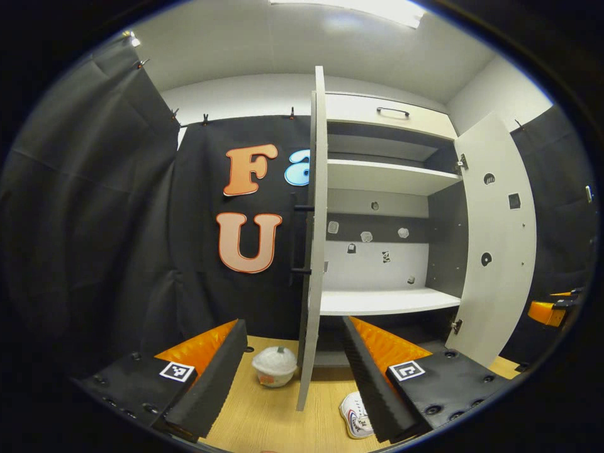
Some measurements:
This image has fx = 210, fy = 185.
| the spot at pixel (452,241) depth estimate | 57.0 cm. |
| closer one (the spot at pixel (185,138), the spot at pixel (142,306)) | The spot at pixel (142,306). |
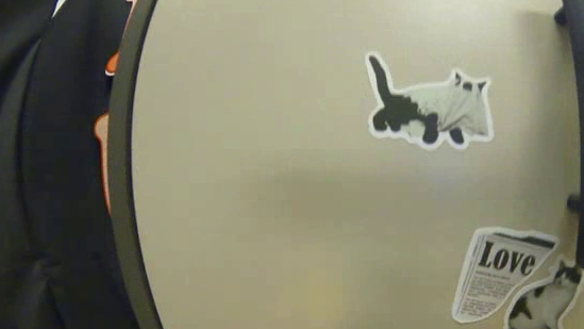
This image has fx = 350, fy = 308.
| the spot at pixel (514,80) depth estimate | 12.4 cm. |
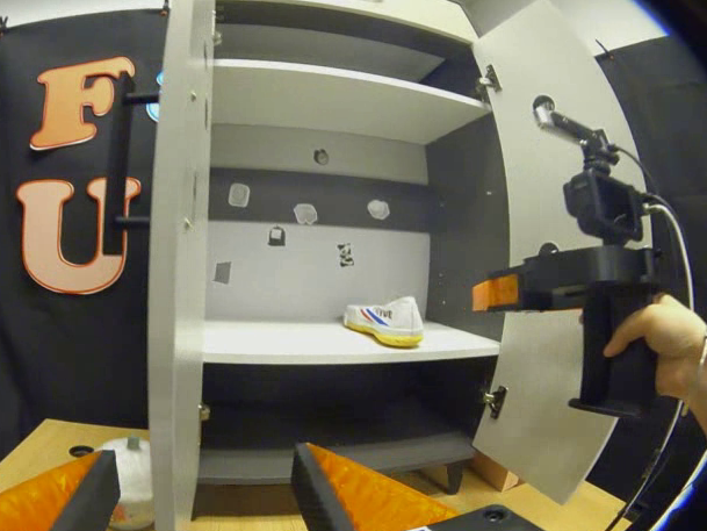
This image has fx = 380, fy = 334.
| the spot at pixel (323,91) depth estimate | 56.9 cm. |
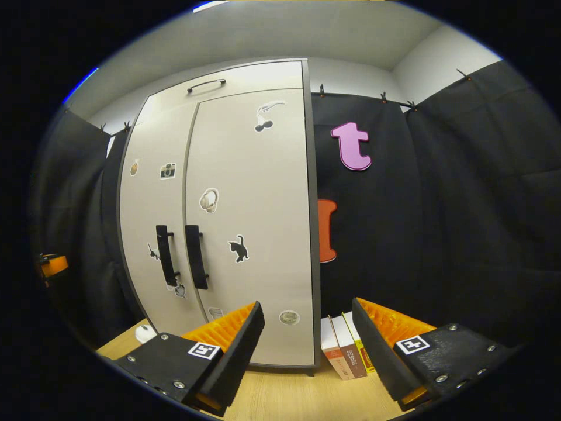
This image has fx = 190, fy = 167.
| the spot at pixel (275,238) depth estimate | 33.9 cm. |
